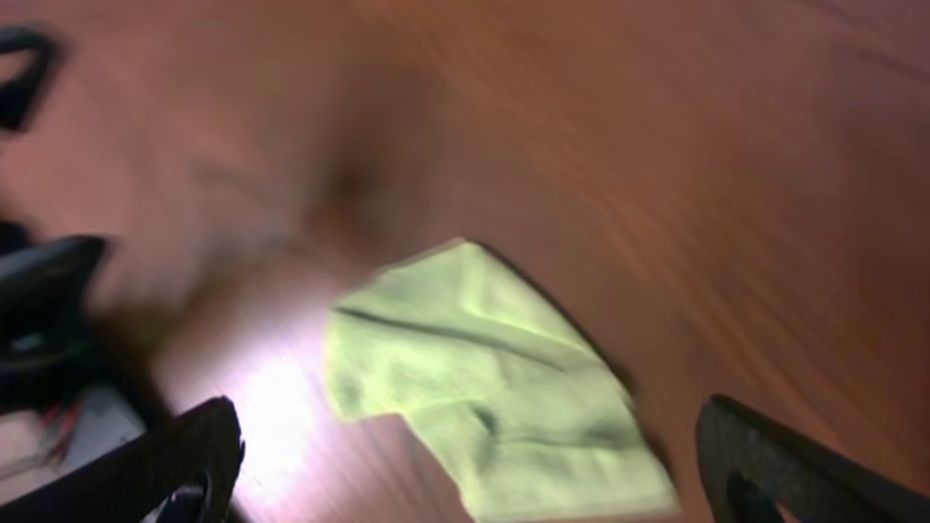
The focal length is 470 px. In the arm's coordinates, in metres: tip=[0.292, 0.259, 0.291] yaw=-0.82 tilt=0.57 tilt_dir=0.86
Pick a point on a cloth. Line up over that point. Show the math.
Cloth: pixel (457, 355)
Spot straight below the gripper: (486, 354)
Gap right in the image ≈ -0.024 m
Gap up in the image ≈ -0.001 m
Image right, in the arm's axes = (cos(yaw), sin(yaw)) = (cos(-0.82), sin(-0.82)) = (0.682, -0.731)
Image up, in the arm's axes = (-sin(yaw), cos(yaw)) = (0.731, 0.682)
Move = gap right · image right + gap up · image up = -0.024 · (0.682, -0.731) + (-0.001) · (0.731, 0.682) = (-0.017, 0.017) m
Target = tip + move = (0.292, 0.259) + (-0.017, 0.017) = (0.275, 0.276) m
Length of the move = √((-0.017)² + 0.017²) = 0.024 m
Lined up before moving (within 0.02 m)? 0.024 ≥ 0.02, so no
